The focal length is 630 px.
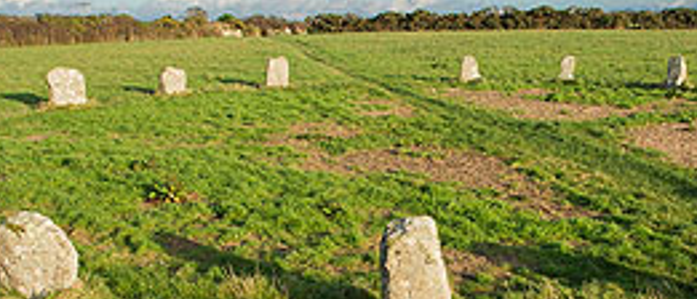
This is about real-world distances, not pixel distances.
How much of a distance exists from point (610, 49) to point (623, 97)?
24613mm

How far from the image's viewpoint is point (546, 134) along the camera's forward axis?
15.5m

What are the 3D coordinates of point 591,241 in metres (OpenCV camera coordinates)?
(3.56, 1.37, 8.85)

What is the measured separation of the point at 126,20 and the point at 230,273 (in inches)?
2772

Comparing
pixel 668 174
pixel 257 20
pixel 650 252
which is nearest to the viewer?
pixel 650 252

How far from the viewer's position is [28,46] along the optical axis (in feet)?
202

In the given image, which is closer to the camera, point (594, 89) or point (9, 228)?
point (9, 228)

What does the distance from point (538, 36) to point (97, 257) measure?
57121 millimetres

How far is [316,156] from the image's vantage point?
15.2m

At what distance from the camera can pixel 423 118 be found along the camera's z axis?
18.7 meters

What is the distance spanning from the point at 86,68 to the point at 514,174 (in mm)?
32278

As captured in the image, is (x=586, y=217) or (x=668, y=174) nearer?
(x=586, y=217)

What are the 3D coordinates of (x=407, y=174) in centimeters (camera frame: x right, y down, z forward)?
(128, 51, 1303)

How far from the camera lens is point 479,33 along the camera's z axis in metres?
70.3

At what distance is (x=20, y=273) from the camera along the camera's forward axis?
8.48 metres

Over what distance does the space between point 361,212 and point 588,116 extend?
951 cm

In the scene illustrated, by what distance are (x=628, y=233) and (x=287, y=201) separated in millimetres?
5748

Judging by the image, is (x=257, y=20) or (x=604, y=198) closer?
(x=604, y=198)

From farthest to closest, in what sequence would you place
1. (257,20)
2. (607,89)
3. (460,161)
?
(257,20)
(607,89)
(460,161)

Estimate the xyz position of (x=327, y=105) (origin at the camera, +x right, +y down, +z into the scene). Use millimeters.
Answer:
(-496, -1482, 21646)

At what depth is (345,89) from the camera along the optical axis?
2527cm

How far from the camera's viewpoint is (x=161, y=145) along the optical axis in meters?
17.1

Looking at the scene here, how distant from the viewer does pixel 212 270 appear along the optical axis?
882 centimetres
